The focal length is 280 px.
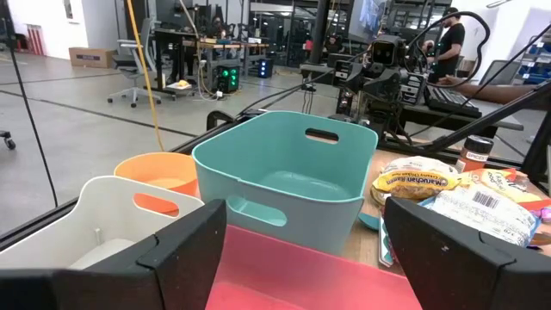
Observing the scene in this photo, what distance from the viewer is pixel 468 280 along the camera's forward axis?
0.07 metres

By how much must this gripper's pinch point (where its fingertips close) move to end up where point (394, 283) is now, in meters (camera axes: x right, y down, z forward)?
(0.087, 0.085, 0.120)

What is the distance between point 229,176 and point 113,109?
374.7 centimetres

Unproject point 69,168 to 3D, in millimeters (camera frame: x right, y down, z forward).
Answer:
(-1565, 78, 2074)

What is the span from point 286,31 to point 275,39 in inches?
9.75

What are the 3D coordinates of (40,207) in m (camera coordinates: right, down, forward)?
(-1.409, 0.298, 1.642)

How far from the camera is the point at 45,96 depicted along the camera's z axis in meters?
3.51

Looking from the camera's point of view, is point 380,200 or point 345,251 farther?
point 380,200

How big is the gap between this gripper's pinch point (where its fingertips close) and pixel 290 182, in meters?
0.40

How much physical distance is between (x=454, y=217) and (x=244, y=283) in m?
0.31

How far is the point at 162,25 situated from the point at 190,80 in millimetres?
929

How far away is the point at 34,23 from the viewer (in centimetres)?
524.1

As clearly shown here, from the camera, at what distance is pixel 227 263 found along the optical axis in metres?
0.29

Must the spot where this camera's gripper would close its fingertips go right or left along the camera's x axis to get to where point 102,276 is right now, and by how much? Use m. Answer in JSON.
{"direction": "left", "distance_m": 0.038}

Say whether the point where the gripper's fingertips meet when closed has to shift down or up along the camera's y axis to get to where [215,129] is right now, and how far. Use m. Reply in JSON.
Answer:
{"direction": "up", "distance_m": 0.089}

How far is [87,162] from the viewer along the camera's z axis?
218.2 cm

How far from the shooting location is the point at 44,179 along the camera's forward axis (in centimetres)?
191.6

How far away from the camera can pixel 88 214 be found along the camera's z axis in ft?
0.98

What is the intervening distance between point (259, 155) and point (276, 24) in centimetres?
556.4

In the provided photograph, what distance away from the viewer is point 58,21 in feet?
16.91

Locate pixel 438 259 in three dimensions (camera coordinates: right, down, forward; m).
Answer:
(0.043, 0.027, 0.075)

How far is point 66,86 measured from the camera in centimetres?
406.7

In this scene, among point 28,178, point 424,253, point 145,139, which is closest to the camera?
point 424,253

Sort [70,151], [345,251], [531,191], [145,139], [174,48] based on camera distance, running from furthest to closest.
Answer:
[174,48] > [145,139] > [70,151] > [531,191] > [345,251]

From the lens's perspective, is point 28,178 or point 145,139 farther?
point 145,139

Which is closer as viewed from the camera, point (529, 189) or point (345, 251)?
point (345, 251)

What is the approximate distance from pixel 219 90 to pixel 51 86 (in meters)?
2.40
